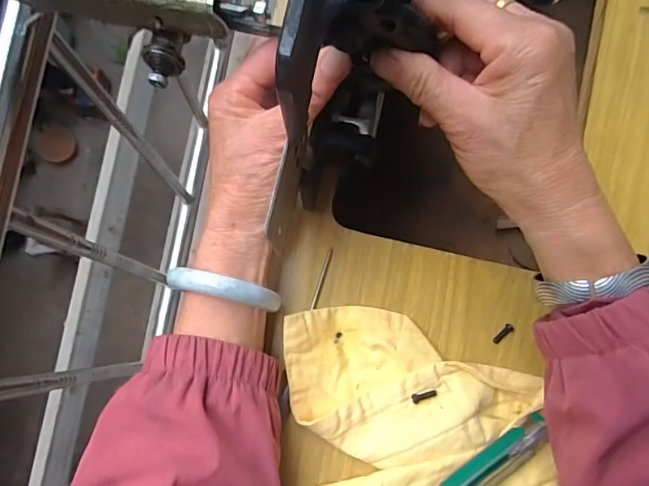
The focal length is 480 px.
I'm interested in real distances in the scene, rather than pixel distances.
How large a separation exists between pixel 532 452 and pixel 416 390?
88 mm

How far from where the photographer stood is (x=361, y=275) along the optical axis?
13.86 inches

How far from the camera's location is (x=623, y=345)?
0.769ft

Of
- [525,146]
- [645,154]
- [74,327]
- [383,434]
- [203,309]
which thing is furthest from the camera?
[74,327]

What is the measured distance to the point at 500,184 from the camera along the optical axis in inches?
9.98

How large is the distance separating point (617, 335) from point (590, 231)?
55mm

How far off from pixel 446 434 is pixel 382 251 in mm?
139

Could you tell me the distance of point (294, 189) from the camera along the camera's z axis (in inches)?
10.78

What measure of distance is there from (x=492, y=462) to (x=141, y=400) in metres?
0.227

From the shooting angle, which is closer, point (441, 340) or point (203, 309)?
point (203, 309)

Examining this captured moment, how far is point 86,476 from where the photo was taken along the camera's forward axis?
0.257 meters

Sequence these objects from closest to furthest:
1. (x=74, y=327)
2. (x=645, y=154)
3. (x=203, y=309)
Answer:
(x=203, y=309), (x=645, y=154), (x=74, y=327)

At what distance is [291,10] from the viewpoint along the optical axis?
183mm

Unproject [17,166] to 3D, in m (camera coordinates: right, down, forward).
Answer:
(-0.239, -0.057, 0.388)

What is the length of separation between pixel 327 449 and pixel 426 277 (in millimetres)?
144

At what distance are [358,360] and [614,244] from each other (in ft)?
0.579

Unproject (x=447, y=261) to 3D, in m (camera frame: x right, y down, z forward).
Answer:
(0.094, 0.016, 0.358)

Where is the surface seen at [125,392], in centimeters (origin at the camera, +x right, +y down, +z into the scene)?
(-11.4, 8.7, 26.6)

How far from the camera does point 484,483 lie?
0.975 ft

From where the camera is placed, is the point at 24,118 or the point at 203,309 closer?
the point at 203,309

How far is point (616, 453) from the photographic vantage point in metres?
0.235

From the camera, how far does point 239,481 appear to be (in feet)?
0.830

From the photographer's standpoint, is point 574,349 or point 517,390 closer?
point 574,349
